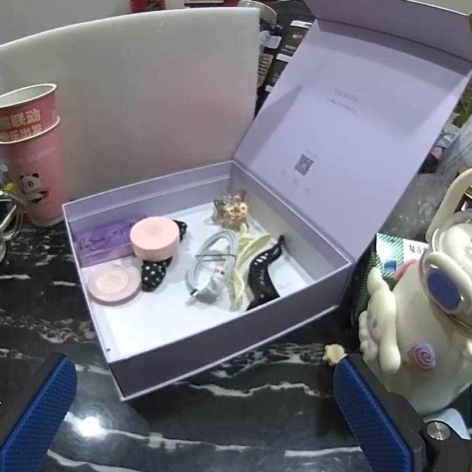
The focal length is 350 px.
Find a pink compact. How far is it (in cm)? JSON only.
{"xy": [154, 239], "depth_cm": 34.5}
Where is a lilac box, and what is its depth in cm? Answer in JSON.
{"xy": [349, 121], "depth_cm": 30.7}
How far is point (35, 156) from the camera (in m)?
0.363
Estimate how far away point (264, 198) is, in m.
0.395
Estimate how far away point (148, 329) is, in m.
0.312
